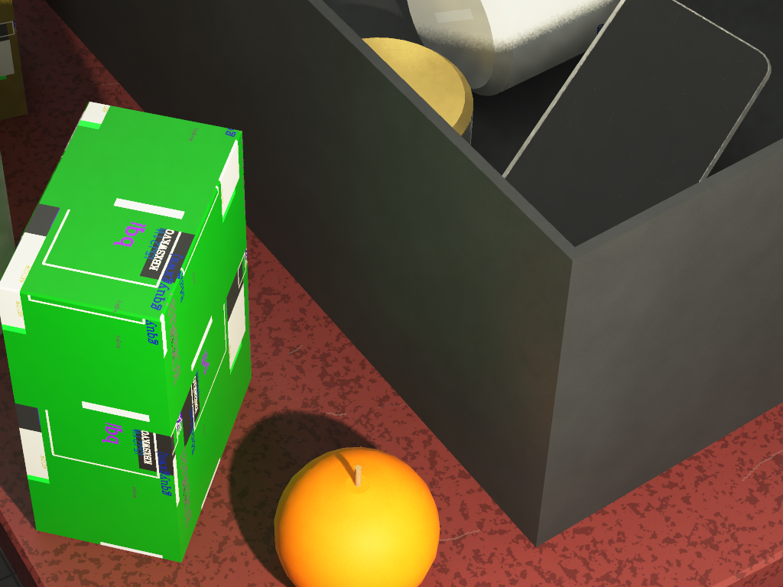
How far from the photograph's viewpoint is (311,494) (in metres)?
0.814

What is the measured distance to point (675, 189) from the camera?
3.163 ft

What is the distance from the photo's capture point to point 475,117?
1.027 meters

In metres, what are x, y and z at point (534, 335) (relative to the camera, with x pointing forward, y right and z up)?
(0.788, 0.052, -0.015)

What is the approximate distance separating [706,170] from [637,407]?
0.555 feet

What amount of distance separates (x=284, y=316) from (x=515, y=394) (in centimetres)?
15.7

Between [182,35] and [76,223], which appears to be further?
[182,35]

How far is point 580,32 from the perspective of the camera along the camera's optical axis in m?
1.007

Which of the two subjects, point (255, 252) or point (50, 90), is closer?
point (255, 252)

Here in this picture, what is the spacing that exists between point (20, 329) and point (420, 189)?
6.23 inches

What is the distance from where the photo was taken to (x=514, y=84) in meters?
1.013

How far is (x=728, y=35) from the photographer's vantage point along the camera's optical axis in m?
0.998

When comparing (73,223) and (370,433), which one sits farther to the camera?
(370,433)

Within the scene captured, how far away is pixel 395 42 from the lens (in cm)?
100.8

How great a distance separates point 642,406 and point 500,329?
0.073 metres

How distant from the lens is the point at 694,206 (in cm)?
76.6

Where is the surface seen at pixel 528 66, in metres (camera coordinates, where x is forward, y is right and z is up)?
(1.001, 0.063, 0.105)
